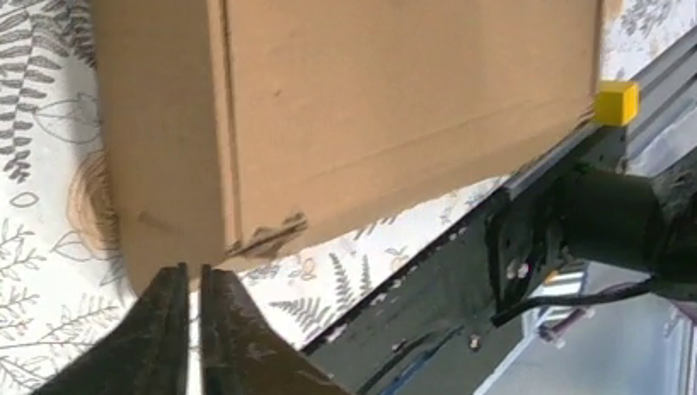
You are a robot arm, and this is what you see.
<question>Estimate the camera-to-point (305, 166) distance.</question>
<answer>That's 23.3 centimetres.</answer>
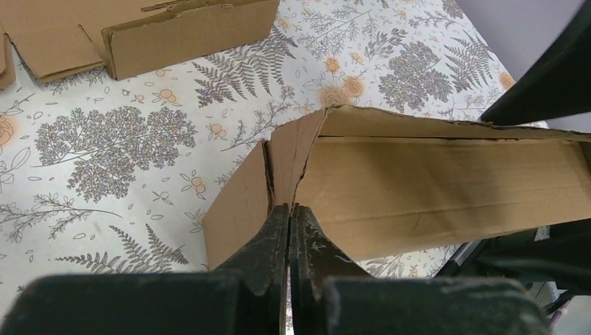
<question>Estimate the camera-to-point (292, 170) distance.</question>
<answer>That's 14.1 centimetres.</answer>
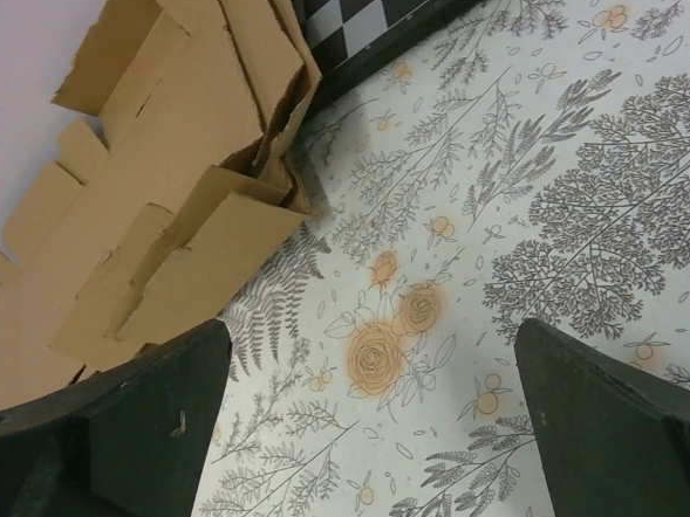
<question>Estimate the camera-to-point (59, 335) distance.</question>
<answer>That's 40.5 centimetres.</answer>
